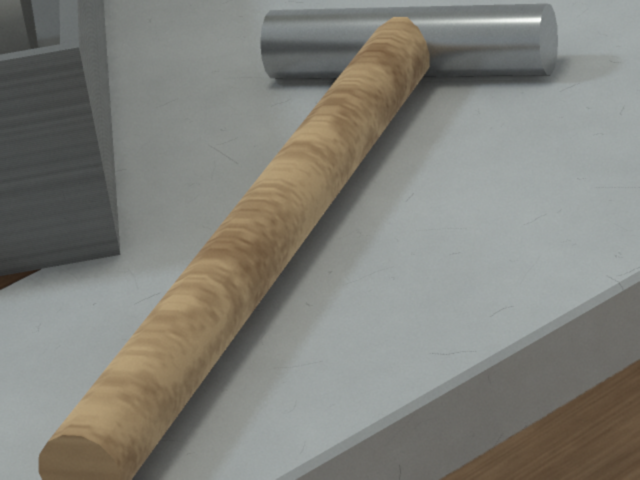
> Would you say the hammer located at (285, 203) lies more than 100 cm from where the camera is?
Nope
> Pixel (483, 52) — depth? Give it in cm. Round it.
The depth is 90 cm.
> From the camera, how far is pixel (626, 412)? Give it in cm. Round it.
Roughly 229 cm from the viewpoint.
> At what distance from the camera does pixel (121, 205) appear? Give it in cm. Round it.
The depth is 86 cm.
